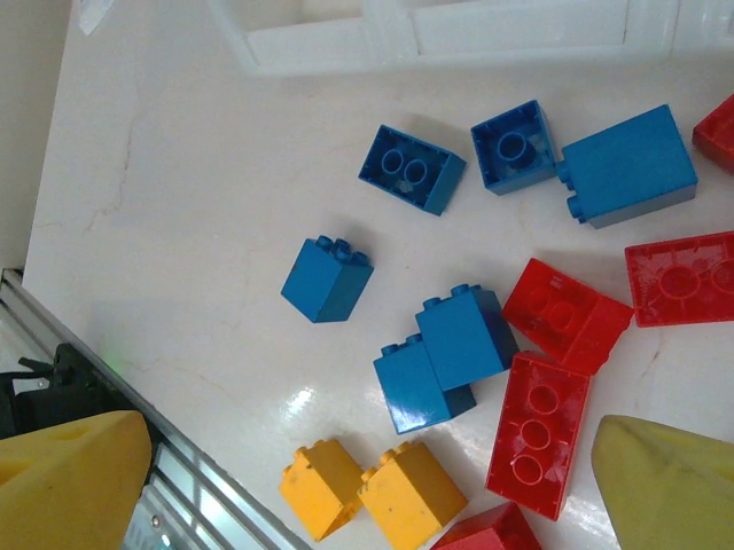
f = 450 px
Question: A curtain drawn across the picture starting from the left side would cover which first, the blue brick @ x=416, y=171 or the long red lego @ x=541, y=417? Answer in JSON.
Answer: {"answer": "the blue brick"}

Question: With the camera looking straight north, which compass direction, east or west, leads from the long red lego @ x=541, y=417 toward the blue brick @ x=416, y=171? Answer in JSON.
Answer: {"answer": "west"}

